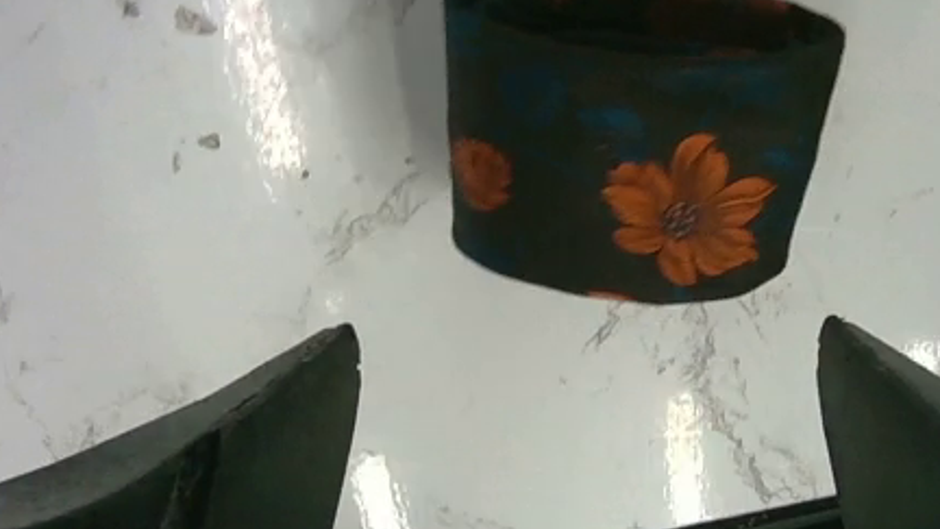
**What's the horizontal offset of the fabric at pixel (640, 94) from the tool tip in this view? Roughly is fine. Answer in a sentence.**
The side-to-side move that centers the gripper on the fabric at pixel (640, 94) is 1 centimetre to the right.

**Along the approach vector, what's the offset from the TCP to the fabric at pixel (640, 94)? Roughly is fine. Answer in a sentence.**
The approach depth from the fingertips to the fabric at pixel (640, 94) is about 7 centimetres.

